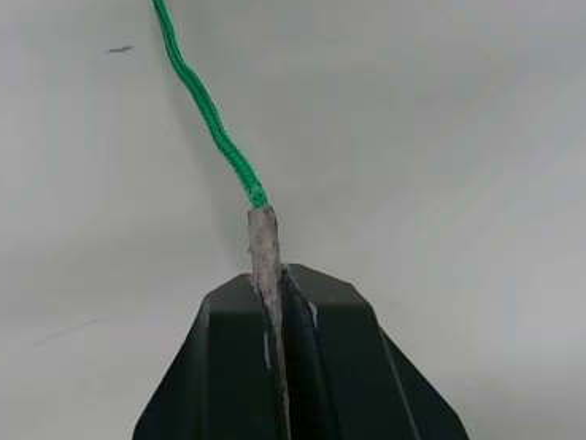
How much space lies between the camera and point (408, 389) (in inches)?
2.77

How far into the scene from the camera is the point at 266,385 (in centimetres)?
6.6

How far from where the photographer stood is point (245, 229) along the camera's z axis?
4.74 inches

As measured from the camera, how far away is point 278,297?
9.2 cm

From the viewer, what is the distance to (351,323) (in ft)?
0.247

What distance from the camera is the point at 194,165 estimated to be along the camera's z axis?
12.6cm

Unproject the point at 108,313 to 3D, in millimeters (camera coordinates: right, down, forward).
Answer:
(-33, 17, 109)

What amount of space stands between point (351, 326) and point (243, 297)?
0.048 feet

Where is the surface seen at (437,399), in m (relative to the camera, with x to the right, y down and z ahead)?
(0.016, 0.020, 0.071)

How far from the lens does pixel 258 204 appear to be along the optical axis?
122 millimetres

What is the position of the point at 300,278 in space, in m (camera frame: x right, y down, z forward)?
(0.001, 0.008, 0.090)

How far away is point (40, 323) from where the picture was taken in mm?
107

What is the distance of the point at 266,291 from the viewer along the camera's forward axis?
9.2 centimetres
